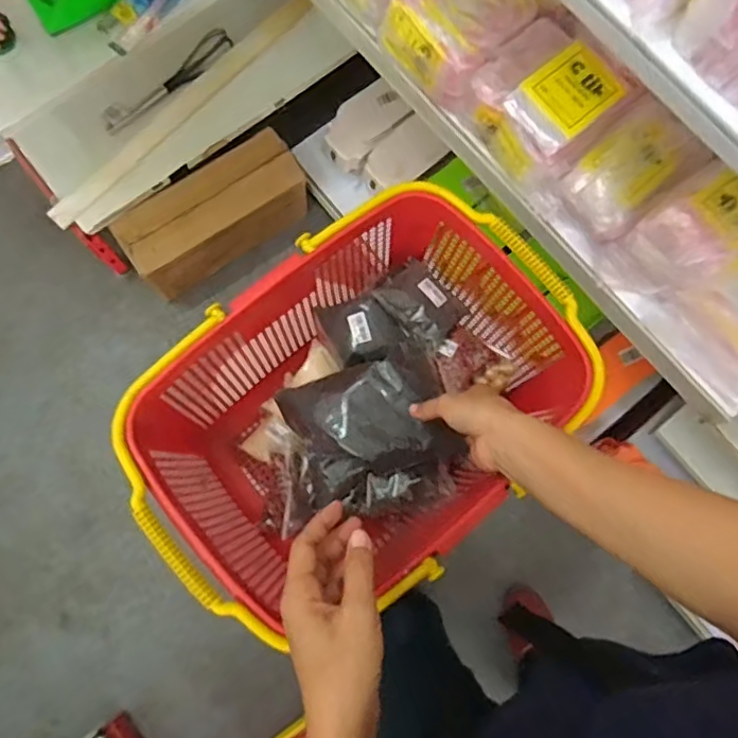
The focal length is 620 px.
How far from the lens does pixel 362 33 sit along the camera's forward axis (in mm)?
935

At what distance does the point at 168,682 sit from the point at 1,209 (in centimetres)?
113.1

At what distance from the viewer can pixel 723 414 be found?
2.739 feet

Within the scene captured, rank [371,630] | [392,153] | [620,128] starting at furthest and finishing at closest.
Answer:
[392,153]
[620,128]
[371,630]

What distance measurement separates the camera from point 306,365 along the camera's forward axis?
707 mm

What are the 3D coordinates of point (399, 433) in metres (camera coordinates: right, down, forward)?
(0.031, 0.066, 0.634)

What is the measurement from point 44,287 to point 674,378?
1.32 meters

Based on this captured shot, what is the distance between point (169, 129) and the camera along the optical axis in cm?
128.9

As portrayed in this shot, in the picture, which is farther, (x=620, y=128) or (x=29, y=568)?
(x=29, y=568)

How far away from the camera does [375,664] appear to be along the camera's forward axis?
1.231ft

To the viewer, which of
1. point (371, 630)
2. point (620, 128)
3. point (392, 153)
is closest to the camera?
point (371, 630)

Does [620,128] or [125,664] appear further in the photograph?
[125,664]

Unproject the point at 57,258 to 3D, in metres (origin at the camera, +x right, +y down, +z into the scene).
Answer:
(-0.716, -0.255, 1.430)

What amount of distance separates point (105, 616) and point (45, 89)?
42.23 inches

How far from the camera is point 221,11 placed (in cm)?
127.0

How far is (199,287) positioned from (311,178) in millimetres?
359

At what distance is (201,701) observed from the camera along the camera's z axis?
4.296 feet

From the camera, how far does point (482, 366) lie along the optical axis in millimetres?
698

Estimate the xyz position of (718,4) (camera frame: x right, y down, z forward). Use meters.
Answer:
(0.275, -0.286, 0.488)

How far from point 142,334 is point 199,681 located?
2.552 feet

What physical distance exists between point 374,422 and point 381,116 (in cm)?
90.8

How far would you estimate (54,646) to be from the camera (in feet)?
4.33

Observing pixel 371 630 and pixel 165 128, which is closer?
pixel 371 630
